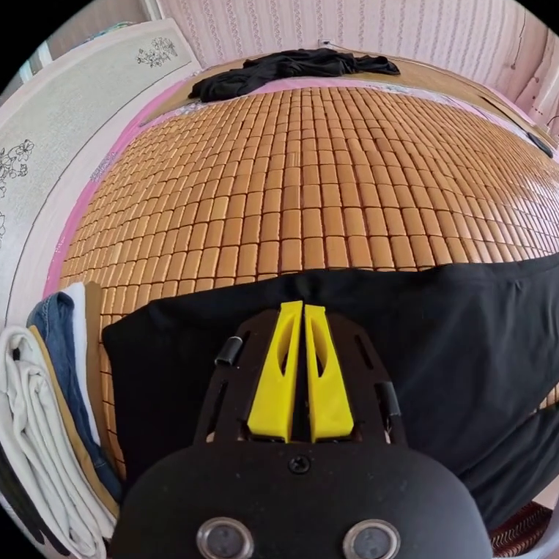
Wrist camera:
1. distance camera point [206, 324]
0.219 m.
2. Is point [215, 319] less than 0.15 m from the camera? (Y/N)
N.
3. Quick one: depth of point [275, 286]?
0.213 m.
4. Estimate the camera's range to point [283, 280].
0.212 m.
5. Say the depth of point [398, 288].
0.191 m.
6. From where this photo was taken, how far away is point [273, 286]?
0.214 m.
7. point [354, 296] further than 0.36 m from cam
(Y/N)
N.
